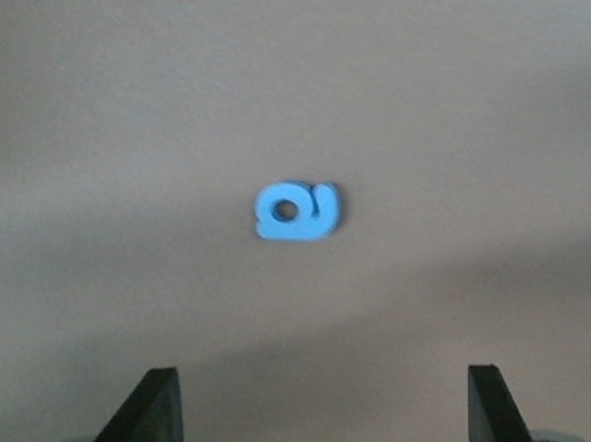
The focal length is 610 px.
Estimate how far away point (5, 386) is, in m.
0.280
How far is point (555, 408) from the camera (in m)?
0.263
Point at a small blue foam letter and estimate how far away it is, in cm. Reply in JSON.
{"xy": [314, 222], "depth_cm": 25.0}
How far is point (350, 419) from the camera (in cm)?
27.0
